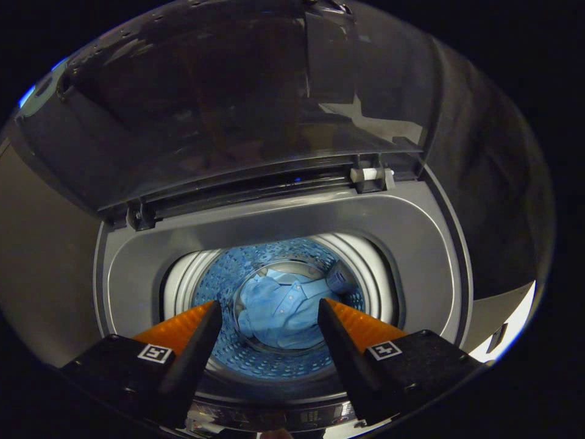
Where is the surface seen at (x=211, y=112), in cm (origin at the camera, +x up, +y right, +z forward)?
(8.3, -5.1, 10.7)

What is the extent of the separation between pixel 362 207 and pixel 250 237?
0.116 m

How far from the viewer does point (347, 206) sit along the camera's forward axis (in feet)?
0.577

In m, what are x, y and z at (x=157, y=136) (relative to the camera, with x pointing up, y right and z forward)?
(0.072, -0.096, 0.110)

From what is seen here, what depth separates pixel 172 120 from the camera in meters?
0.102

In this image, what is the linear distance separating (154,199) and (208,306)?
0.133 meters

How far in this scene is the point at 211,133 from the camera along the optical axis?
12.3cm

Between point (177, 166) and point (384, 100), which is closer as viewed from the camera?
point (384, 100)

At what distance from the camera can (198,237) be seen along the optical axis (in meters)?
0.187

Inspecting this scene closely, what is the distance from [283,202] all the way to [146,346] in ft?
0.510

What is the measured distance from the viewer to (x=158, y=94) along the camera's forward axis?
0.079 meters

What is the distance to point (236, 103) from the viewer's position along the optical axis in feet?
0.347

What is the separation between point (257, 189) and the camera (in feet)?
0.587

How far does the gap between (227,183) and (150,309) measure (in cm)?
19.9

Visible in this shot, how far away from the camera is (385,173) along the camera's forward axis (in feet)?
0.538

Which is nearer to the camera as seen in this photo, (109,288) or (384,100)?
(384,100)

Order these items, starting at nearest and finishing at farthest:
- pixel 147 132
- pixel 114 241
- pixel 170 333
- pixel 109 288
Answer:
pixel 170 333, pixel 147 132, pixel 109 288, pixel 114 241

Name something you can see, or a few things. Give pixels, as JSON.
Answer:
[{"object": "washing machine", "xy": [423, 244]}, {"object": "drum", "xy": [222, 274]}]
